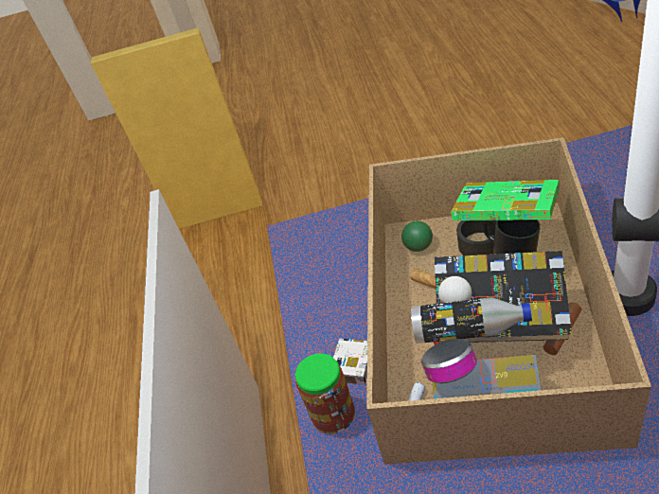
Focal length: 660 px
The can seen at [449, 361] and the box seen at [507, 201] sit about 15.1 inches from each other.
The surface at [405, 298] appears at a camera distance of 52.4 inches.
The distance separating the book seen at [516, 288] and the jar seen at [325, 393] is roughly 15.0 inches.
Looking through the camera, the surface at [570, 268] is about 51.0 inches away.
